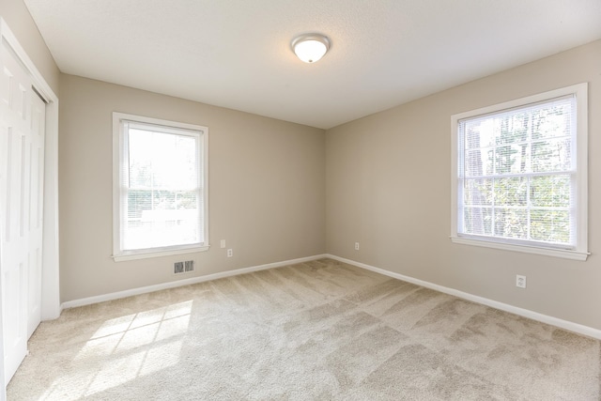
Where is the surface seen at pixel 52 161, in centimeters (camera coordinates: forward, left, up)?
(247, 244, 39)

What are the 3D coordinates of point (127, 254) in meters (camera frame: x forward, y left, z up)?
(3.06, 2.11, -0.65)

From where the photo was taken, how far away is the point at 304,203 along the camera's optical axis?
15.5 ft

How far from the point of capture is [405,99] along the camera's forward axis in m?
3.46

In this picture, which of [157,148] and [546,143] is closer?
[546,143]

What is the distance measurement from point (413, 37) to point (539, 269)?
252cm

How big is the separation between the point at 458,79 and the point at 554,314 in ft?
8.52

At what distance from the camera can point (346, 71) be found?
2.72 metres

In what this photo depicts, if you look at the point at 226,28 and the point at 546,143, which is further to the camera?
the point at 546,143

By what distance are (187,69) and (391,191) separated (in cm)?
310

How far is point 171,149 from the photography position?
3400 mm

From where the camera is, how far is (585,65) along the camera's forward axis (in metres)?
2.25

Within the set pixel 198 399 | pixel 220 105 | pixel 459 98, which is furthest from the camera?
pixel 220 105

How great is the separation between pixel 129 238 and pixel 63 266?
642mm

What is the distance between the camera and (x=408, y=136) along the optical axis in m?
3.58

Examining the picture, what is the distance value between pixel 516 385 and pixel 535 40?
2.72m

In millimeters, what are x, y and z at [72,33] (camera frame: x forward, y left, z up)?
(2104, 1902, 1396)

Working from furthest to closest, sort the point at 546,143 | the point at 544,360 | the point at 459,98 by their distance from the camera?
the point at 459,98, the point at 546,143, the point at 544,360

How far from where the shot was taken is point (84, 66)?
8.52ft

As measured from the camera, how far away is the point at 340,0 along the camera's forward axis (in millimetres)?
1746

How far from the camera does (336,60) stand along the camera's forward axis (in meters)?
2.49

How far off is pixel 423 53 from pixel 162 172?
330 cm

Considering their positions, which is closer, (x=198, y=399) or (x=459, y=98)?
(x=198, y=399)
